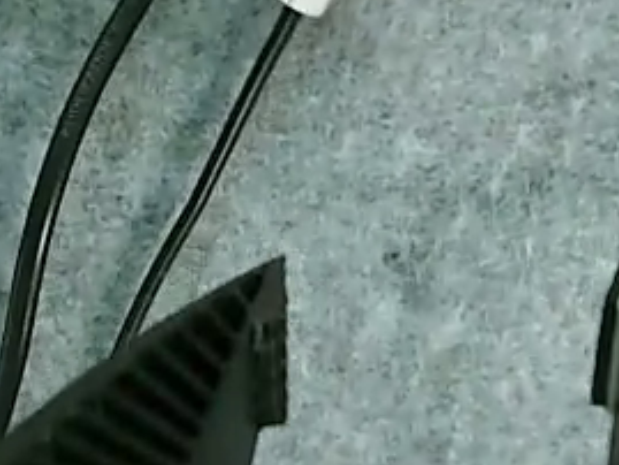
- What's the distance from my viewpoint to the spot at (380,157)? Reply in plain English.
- The spot at (380,157) has a depth from the camera of 196 mm.
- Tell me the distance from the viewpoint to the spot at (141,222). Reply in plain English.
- The depth of the spot at (141,222) is 203 mm.
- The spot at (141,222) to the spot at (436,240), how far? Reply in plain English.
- In the real scene, the spot at (141,222) and the spot at (436,240) are separated by 57 mm, point to point.
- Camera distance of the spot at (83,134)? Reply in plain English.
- The spot at (83,134) is at a depth of 187 mm.
